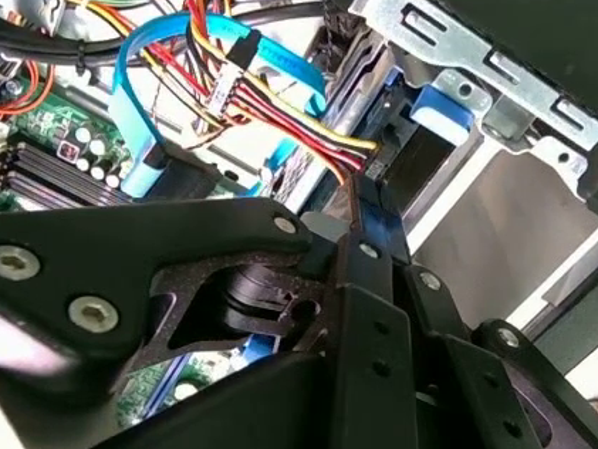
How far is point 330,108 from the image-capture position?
217mm

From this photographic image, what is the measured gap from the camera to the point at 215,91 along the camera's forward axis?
0.515 ft

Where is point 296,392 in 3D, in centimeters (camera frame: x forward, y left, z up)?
(8.1, 0.0, -2.5)

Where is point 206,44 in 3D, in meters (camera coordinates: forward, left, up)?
(0.155, 0.025, 0.048)

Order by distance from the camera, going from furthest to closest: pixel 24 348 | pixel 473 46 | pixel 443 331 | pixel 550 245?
pixel 550 245 → pixel 473 46 → pixel 443 331 → pixel 24 348

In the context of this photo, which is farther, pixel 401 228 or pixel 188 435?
pixel 401 228

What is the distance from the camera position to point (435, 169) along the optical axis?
0.169 metres

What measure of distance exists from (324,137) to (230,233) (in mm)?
70

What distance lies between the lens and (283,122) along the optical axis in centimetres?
16.3

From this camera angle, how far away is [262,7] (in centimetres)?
22.8

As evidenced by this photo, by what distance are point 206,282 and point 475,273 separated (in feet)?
0.593

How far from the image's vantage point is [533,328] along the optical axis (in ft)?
0.568

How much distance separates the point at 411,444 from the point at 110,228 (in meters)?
0.055

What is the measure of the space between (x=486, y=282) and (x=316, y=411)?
7.27 inches

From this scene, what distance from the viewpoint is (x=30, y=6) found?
0.248 metres

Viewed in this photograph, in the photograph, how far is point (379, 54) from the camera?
7.81 inches

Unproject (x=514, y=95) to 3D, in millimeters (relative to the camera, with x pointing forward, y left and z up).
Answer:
(142, -55, 33)

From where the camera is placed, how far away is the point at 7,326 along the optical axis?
6.6 cm

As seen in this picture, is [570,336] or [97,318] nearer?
[97,318]

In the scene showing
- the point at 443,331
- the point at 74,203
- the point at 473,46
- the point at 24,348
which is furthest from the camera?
the point at 74,203

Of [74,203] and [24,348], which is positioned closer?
[24,348]

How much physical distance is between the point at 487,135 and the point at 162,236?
0.104m
